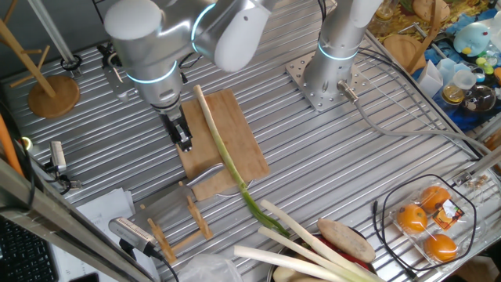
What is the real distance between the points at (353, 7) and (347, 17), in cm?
4.8
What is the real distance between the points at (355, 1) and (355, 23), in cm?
8.3
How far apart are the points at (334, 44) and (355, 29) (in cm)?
7.7
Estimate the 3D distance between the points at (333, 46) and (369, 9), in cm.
15.6
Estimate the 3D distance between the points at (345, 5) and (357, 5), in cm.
3.9
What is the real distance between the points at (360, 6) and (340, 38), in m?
0.13
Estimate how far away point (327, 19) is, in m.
1.02
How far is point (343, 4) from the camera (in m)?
0.93
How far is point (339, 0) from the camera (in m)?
0.93
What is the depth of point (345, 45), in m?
1.04
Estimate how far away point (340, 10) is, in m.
0.96
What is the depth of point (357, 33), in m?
1.00
